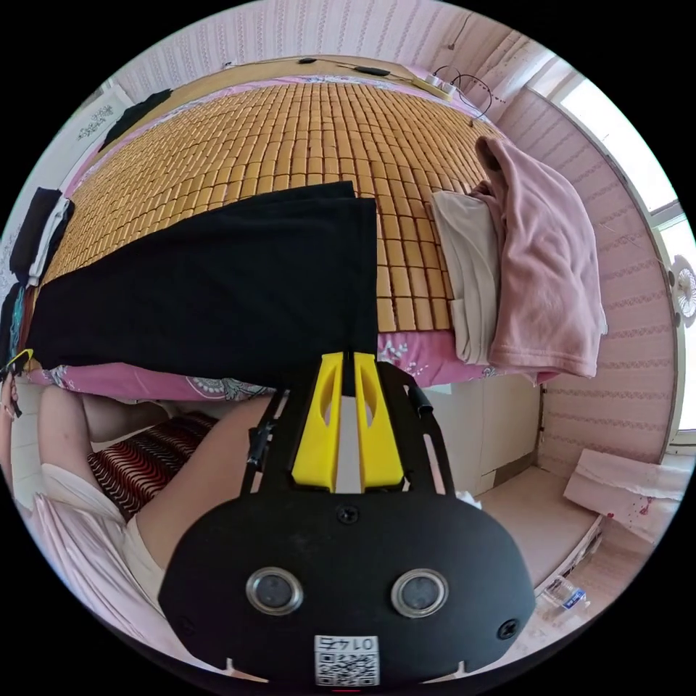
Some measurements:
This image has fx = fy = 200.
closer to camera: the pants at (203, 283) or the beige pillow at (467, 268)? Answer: The pants
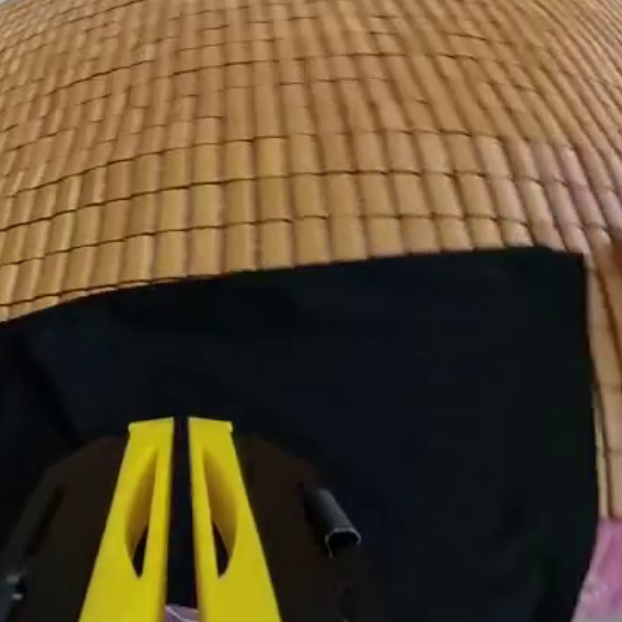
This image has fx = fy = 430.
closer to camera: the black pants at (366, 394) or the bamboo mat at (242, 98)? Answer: The black pants
